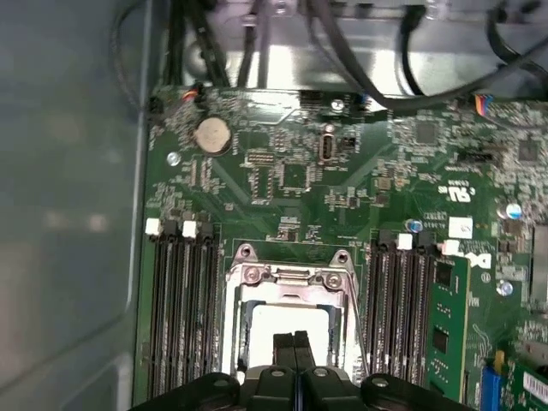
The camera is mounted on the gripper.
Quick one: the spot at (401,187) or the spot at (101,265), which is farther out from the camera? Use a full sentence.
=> Of the two, the spot at (101,265) and the spot at (401,187), the farther is the spot at (401,187).
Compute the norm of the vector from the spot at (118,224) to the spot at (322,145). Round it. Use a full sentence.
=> Taking depth into account, the spot at (118,224) and the spot at (322,145) are 12 cm apart.
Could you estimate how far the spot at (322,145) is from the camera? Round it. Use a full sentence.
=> The distance between the lens and the spot at (322,145) is 18 cm.
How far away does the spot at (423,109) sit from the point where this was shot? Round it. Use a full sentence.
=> The spot at (423,109) has a depth from the camera of 20 cm.
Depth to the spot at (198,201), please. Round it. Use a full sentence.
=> The depth of the spot at (198,201) is 20 cm.
